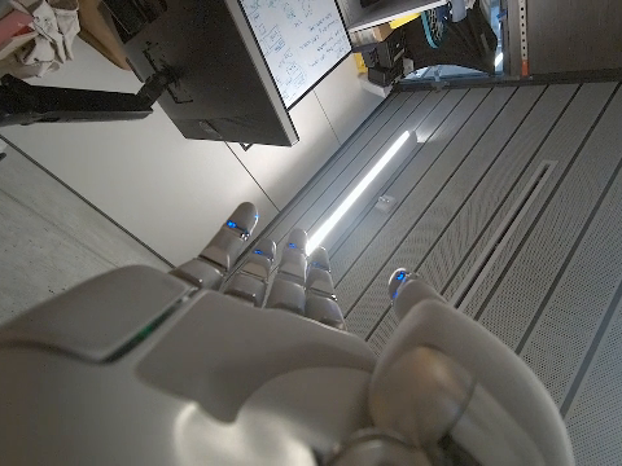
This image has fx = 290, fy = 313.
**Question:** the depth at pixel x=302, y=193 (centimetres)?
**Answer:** approximately 263.8 centimetres

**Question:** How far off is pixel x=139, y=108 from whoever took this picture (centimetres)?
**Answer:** approximately 66.5 centimetres

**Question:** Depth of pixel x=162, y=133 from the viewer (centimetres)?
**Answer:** approximately 198.9 centimetres

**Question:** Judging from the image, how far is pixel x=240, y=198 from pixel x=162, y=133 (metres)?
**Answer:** approximately 0.656 metres

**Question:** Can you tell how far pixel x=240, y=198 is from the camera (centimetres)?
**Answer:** approximately 240.2 centimetres

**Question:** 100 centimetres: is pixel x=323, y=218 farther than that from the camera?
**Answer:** yes

